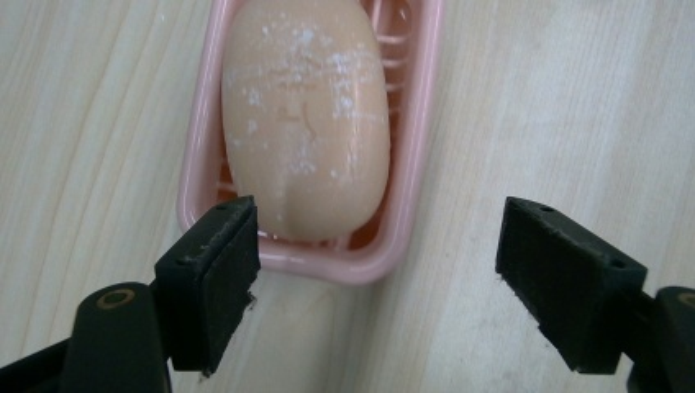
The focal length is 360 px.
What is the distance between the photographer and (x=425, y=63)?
0.403 feet

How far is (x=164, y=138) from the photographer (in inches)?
6.43

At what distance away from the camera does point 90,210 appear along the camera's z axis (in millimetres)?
165

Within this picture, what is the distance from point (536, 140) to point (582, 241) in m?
0.093

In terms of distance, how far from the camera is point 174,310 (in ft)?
0.219

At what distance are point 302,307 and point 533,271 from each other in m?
0.101

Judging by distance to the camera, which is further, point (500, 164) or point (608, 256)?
point (500, 164)

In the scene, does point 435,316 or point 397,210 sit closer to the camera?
point 397,210

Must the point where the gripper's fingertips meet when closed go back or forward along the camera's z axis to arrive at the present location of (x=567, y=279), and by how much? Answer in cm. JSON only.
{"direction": "back", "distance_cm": 4.0}

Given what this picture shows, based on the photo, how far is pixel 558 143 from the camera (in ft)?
0.496

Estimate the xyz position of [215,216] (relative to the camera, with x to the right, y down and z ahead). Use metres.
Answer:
(-0.031, 0.005, 0.084)

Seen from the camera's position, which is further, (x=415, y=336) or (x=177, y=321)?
(x=415, y=336)

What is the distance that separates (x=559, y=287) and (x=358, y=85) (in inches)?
3.10

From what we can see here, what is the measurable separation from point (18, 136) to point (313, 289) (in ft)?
0.521

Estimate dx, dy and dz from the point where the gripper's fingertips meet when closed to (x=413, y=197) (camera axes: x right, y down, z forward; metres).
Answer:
(0.013, -0.007, 0.009)

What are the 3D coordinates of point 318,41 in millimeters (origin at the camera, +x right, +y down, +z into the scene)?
(-9, -50, 113)

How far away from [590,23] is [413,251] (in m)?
0.124

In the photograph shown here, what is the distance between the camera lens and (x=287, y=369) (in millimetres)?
156

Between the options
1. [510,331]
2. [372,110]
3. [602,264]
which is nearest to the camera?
[602,264]

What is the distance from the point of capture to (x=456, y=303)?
0.498 feet

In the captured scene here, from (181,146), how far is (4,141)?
8.8cm

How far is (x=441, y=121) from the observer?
15.4 cm

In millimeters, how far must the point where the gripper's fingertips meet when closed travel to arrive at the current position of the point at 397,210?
12

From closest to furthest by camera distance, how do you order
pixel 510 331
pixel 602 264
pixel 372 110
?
pixel 602 264
pixel 372 110
pixel 510 331

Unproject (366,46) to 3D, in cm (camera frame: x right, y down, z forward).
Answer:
(0.6, -4.9, 11.6)

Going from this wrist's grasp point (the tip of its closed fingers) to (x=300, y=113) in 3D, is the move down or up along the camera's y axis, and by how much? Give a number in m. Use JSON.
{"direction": "up", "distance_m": 0.034}

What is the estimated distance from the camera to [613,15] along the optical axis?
151 mm
